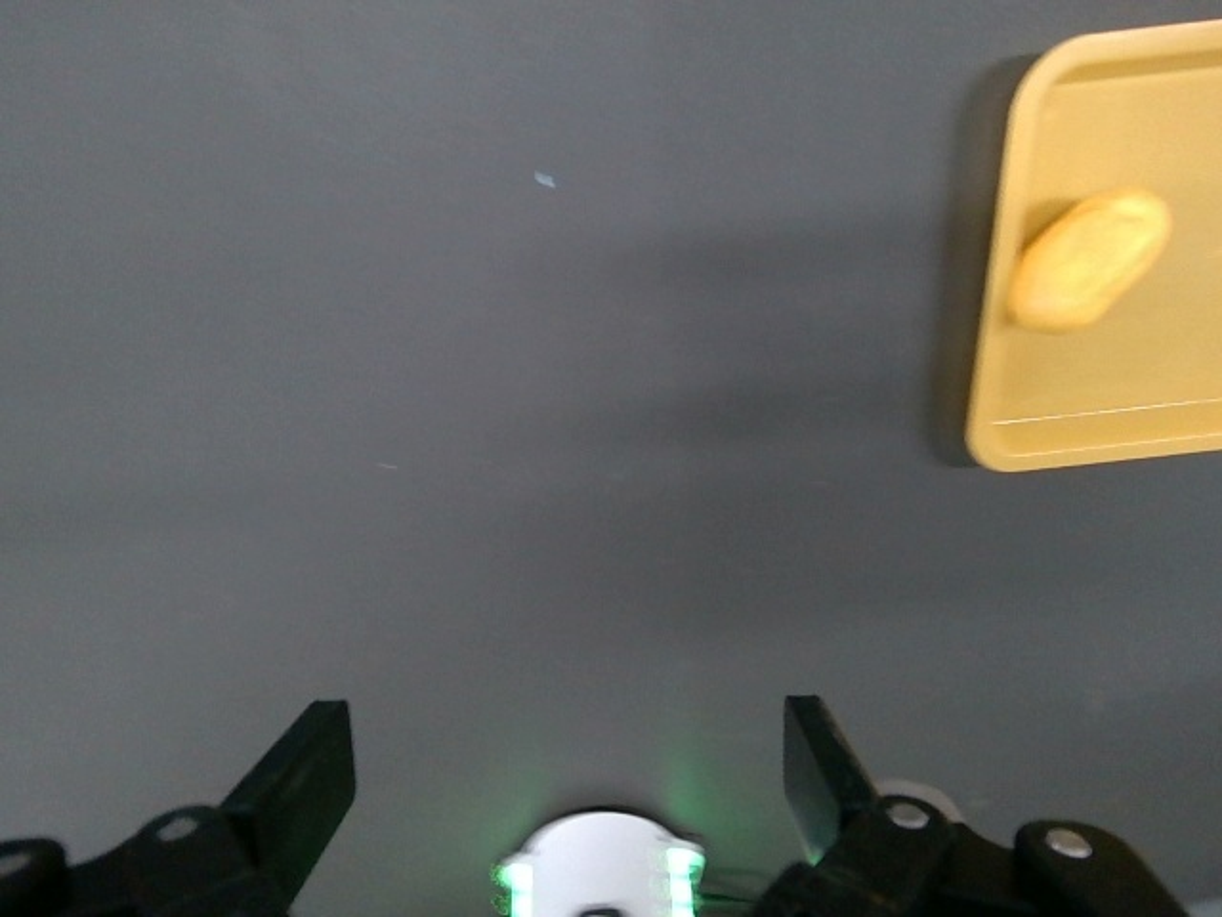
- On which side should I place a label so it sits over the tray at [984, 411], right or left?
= right
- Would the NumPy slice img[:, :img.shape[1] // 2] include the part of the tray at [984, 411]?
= no
